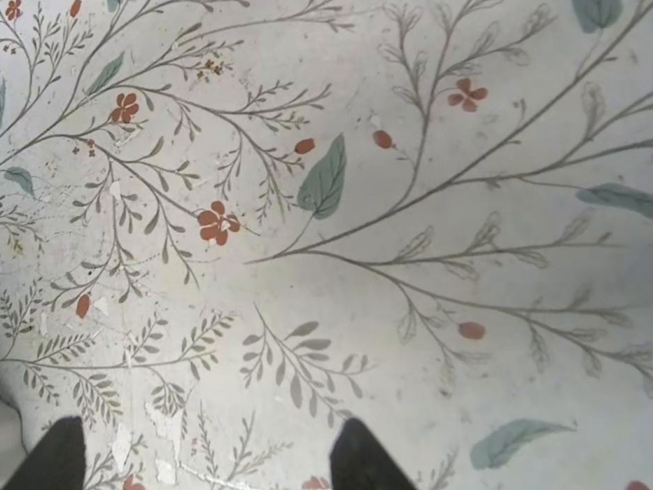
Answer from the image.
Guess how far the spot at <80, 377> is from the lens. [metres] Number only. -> 0.214
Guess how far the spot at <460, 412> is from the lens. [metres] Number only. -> 0.187
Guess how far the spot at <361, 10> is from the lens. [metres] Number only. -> 0.196
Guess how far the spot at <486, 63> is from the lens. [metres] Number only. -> 0.188
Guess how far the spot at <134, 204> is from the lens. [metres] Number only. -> 0.212
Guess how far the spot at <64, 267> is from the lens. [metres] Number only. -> 0.217
